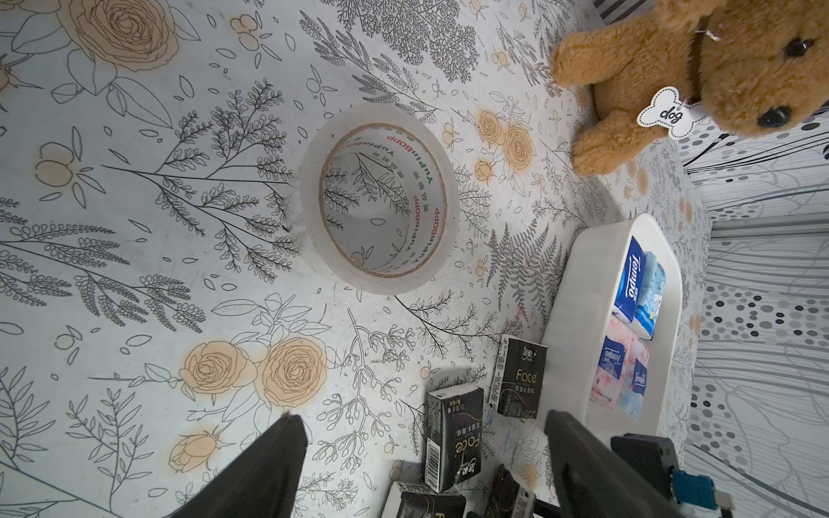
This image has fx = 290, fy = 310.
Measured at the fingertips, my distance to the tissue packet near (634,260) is 11.8 inches.
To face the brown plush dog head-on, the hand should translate 9.6 inches to the right and 4.7 inches up.
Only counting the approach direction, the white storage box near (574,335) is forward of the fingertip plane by 6.0 inches.
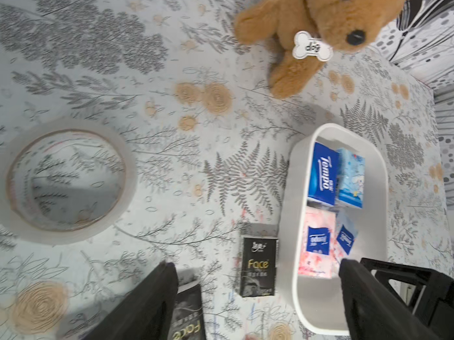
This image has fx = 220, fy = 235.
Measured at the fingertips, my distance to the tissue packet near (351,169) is 10.3 inches.
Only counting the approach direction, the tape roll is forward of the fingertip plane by 4.7 inches.
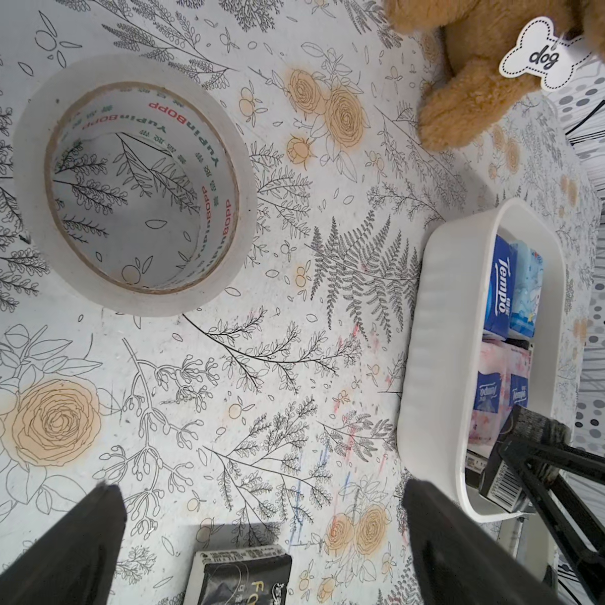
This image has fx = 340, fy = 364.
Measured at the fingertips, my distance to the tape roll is 6.1 inches.
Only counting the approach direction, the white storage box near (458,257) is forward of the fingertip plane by 8.0 inches.
